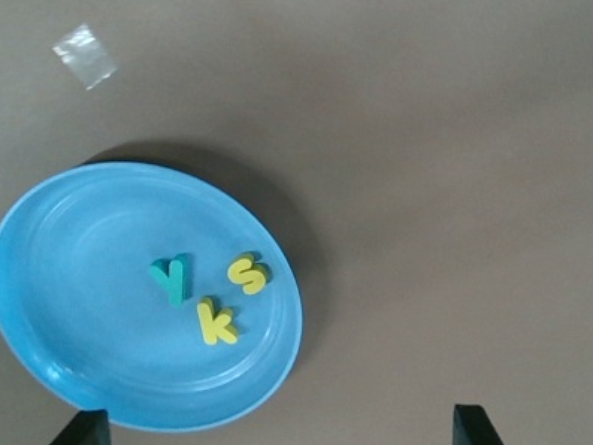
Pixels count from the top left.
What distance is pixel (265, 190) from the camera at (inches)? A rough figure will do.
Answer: 14 in.
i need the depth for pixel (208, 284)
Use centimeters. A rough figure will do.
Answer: 37 cm.
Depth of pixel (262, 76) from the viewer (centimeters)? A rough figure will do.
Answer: 32 cm.
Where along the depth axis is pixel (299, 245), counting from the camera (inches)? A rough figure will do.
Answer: 14 in.
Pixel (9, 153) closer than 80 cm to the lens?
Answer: Yes.
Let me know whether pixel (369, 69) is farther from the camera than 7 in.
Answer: Yes.
